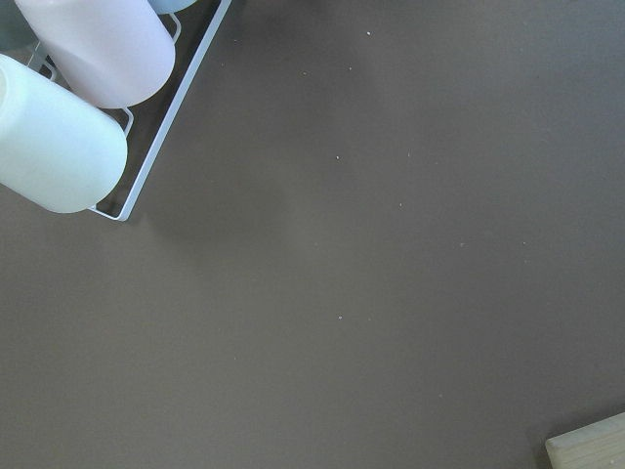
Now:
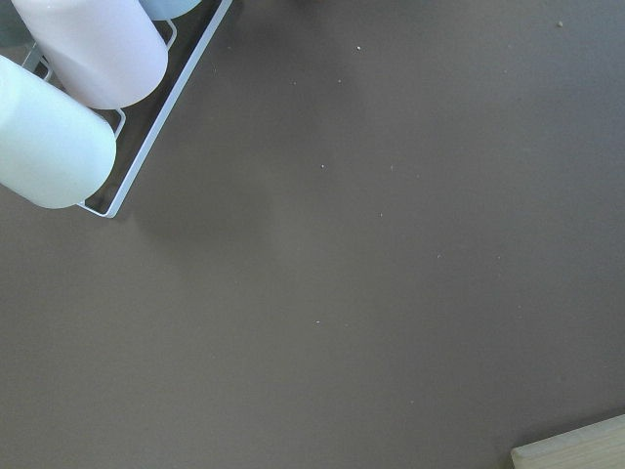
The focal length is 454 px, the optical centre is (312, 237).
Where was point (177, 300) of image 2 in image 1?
[195, 301]
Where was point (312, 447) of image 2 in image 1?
[341, 445]
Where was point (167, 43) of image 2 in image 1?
[173, 37]
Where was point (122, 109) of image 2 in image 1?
[129, 109]
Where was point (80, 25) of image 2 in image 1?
[85, 21]
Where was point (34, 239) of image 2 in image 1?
[47, 246]
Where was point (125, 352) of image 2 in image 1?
[145, 356]
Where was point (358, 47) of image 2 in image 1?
[368, 32]
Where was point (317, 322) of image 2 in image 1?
[340, 318]
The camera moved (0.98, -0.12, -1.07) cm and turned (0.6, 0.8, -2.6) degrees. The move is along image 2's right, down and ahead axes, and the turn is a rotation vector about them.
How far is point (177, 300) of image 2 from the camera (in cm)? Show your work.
In image 1: (195, 301)
Lens distortion: small
Corrected for the turn = (195, 301) rotated by (-0.6, -0.8, 2.6) degrees = (185, 301)
Shift in x = 185 - 177 = 8 px, too small to triangulate
Depth: about 39.3 cm
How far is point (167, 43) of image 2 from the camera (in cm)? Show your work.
In image 1: (173, 37)
Lens distortion: small
Corrected for the turn = (173, 37) rotated by (-0.6, -0.8, 2.6) degrees = (176, 36)
Shift in x = 176 - 167 = 9 px, too small to triangulate
Depth: about 40.2 cm
